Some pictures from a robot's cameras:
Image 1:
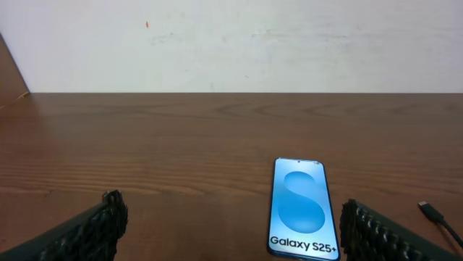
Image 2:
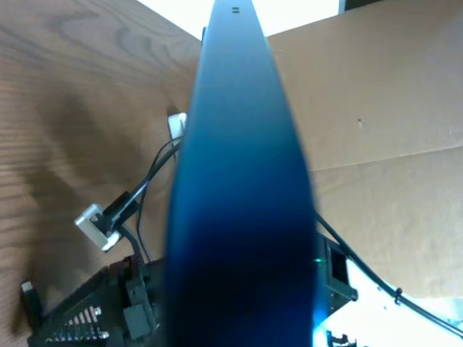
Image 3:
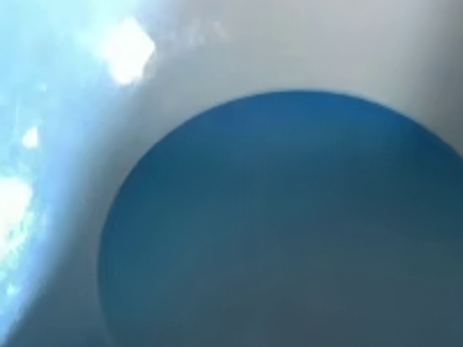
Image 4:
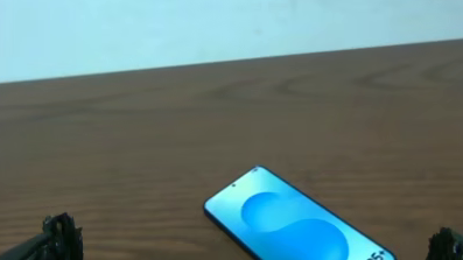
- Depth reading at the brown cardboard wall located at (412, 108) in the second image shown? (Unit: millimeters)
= 895
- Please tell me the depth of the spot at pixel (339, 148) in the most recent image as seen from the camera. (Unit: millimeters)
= 399
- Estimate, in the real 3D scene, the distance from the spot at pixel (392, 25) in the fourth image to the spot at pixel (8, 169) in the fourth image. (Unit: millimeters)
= 553
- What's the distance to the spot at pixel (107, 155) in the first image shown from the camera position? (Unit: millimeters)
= 396
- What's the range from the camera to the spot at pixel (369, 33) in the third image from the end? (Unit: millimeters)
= 898
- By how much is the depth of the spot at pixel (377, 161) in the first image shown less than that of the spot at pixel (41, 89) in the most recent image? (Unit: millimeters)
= 213
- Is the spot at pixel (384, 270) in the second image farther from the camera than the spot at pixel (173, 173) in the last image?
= yes
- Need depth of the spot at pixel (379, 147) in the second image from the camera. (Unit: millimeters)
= 934
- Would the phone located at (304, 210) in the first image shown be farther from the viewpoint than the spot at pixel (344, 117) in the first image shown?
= no
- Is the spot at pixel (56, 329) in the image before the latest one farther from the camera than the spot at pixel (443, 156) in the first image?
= no
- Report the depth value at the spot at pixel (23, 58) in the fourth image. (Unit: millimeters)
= 596
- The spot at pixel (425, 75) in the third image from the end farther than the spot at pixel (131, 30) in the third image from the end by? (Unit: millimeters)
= 312
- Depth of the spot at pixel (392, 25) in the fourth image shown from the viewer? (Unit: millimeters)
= 568
